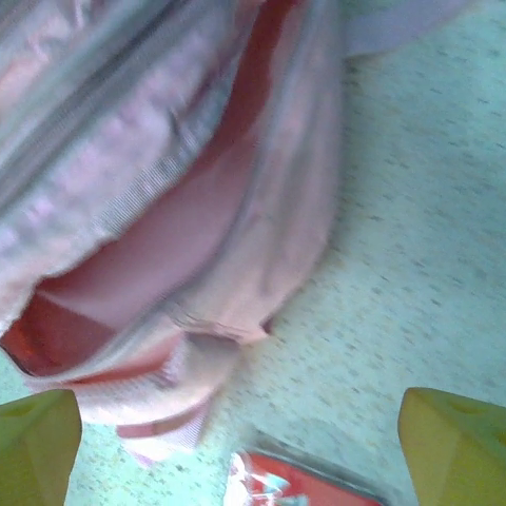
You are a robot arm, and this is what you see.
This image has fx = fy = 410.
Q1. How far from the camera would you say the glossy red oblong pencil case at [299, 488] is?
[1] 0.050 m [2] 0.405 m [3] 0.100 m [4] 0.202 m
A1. 4

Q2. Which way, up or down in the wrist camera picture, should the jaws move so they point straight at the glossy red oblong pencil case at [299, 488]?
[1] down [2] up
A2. 1

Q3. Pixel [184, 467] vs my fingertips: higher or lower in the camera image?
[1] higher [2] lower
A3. 2

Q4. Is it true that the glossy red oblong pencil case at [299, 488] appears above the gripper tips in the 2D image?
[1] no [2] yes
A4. 1

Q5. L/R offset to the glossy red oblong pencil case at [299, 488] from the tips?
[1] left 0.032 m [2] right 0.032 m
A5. 2

